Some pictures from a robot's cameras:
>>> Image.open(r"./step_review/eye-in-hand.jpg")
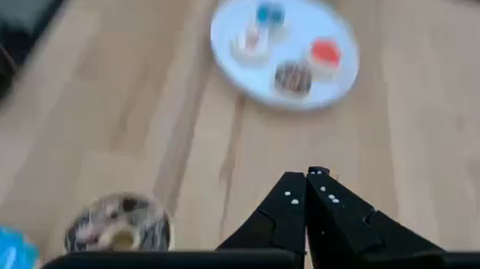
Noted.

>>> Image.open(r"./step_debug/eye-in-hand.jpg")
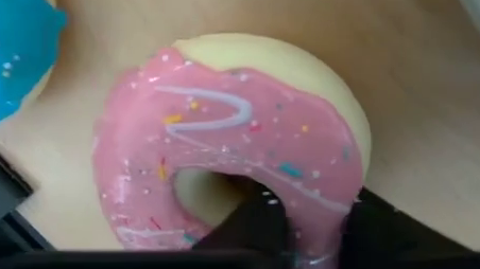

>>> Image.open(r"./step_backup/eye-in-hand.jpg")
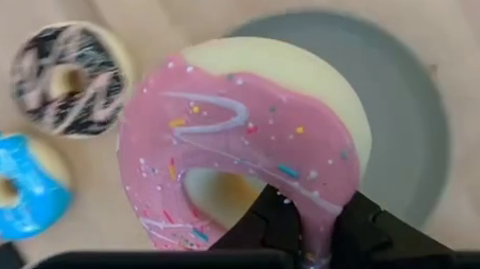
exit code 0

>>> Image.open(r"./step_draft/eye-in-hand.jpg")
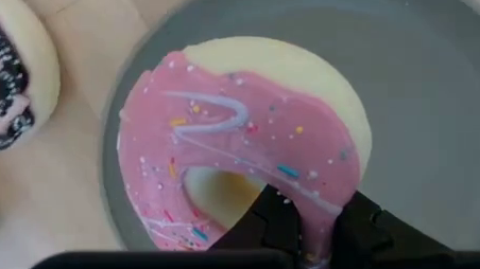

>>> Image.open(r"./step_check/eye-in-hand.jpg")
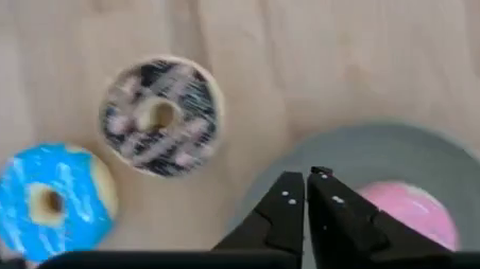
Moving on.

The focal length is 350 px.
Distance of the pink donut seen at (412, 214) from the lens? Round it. Approximately 8 inches
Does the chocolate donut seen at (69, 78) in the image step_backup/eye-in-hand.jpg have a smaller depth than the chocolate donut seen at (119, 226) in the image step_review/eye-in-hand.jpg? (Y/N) Y
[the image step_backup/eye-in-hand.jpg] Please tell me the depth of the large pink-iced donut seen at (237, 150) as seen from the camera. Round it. Approximately 3 inches
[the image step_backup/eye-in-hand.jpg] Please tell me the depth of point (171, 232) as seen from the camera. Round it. Approximately 4 inches
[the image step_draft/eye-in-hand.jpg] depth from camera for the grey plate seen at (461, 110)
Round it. Approximately 6 inches
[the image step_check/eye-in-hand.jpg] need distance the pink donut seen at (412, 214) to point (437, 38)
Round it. Approximately 5 inches
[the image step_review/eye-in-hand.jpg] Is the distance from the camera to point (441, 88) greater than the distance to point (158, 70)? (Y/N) Y
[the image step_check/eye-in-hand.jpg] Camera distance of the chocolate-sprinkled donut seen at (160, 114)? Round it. Approximately 9 inches
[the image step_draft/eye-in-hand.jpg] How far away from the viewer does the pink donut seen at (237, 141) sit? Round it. Approximately 3 inches
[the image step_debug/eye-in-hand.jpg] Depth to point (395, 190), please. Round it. Approximately 4 inches
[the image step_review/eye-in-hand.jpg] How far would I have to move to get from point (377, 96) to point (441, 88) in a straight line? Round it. Approximately 5 inches
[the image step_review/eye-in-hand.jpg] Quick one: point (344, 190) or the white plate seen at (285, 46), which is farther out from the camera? The white plate seen at (285, 46)
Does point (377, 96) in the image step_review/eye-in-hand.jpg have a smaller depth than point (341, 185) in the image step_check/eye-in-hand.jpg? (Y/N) N
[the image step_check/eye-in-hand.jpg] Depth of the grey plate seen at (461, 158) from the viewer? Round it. Approximately 9 inches
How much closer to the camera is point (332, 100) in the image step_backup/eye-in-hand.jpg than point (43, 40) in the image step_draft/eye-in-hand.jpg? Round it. 3 inches
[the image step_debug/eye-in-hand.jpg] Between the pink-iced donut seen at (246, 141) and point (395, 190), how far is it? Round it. Approximately 2 inches
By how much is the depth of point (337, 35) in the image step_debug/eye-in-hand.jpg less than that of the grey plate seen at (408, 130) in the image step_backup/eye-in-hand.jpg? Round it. 6 inches
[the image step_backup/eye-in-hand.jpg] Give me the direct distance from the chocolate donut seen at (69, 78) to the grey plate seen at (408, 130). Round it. Approximately 9 inches
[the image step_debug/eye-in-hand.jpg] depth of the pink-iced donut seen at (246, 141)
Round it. Approximately 3 inches
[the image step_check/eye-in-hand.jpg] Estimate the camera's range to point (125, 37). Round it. Approximately 10 inches
